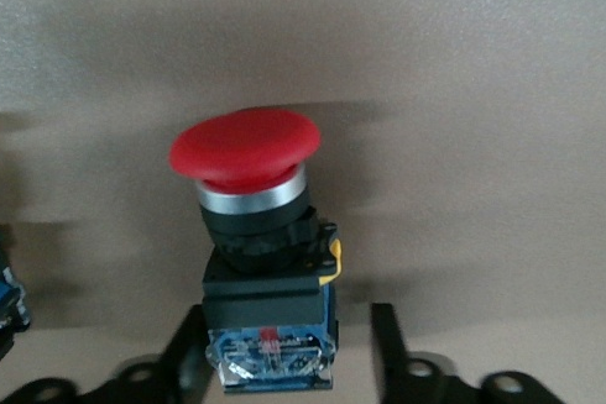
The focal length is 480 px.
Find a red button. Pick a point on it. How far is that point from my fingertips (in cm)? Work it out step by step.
Where the fingertips would meet: pixel (291, 326), depth: about 16.4 cm
Red button: pixel (244, 151), depth: about 11.8 cm
Forward = object depth - fingertip depth = 11.8 - 16.4 = -4.6 cm
Right of the fingertips: about -0.9 cm
Down from the fingertips: about -6.0 cm
Distance = sqrt(forward^2 + right^2 + down^2) = sqrt((-4.6)^2 + (-0.9)^2 + (-6.0)^2) = 7.6 cm
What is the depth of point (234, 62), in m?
0.137
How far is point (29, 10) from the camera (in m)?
0.134
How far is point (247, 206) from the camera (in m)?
0.121
